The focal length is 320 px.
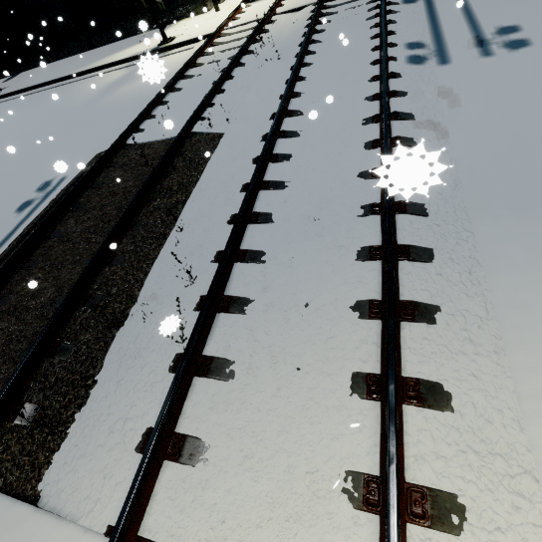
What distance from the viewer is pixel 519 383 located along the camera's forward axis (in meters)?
2.85

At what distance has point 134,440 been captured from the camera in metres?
3.23

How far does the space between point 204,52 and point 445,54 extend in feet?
27.5

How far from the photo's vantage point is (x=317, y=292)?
380 centimetres

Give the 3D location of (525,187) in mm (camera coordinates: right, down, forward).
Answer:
(3276, -1077, 4132)

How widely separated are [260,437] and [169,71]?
13598 millimetres

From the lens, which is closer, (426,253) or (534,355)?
(534,355)

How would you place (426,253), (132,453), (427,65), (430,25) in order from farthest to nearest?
(430,25)
(427,65)
(426,253)
(132,453)

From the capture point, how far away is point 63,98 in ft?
46.7

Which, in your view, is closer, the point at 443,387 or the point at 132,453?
the point at 443,387

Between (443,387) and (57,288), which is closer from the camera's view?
(443,387)

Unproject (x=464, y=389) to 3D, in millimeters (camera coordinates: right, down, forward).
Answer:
(1674, 1016, 2811)

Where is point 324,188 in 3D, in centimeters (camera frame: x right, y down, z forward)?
(83, -129, 495)

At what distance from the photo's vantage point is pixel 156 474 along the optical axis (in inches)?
116

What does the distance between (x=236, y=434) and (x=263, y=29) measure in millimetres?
12961

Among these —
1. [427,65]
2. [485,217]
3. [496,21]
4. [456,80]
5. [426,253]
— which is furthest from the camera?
[496,21]

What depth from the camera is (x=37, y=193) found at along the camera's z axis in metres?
8.33

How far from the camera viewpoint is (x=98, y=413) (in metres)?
3.62

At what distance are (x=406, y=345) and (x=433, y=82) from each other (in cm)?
575

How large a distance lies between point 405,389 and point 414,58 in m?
7.34

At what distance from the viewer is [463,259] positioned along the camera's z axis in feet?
11.9

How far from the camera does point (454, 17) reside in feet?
26.2

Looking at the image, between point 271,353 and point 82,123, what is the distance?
1188cm
